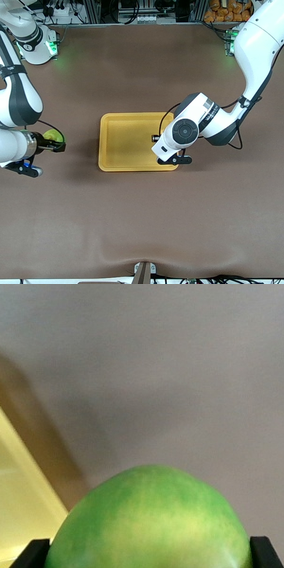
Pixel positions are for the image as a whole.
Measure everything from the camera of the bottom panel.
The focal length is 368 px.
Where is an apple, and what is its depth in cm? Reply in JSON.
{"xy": [149, 550], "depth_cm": 11.8}
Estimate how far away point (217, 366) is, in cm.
30.1
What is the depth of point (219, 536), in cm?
12.8
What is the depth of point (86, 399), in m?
0.319
